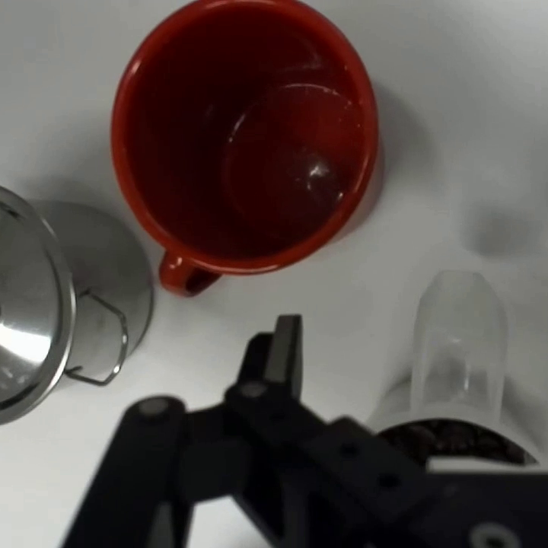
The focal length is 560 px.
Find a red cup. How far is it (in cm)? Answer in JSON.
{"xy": [243, 132], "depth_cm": 26.7}
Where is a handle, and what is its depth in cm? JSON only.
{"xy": [186, 280], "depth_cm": 21.6}
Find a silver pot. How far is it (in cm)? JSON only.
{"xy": [7, 280], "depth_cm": 22.3}
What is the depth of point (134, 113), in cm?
19.5
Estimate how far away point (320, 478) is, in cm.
8.8
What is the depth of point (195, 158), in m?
0.244
